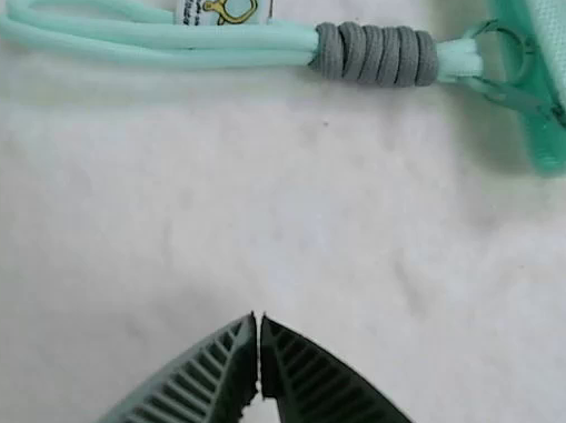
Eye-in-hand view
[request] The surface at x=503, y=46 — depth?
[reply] The surface at x=503, y=46 appears at a camera distance of 20.4 cm.
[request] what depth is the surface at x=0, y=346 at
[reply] Measured from the camera, the surface at x=0, y=346 is 17.5 cm away.
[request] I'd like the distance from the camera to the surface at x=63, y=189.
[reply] The surface at x=63, y=189 sits 18.9 cm from the camera.
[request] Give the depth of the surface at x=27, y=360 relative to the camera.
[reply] The distance from the camera to the surface at x=27, y=360 is 17.4 cm.
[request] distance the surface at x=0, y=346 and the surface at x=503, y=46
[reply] The surface at x=0, y=346 and the surface at x=503, y=46 are 22.1 cm apart.
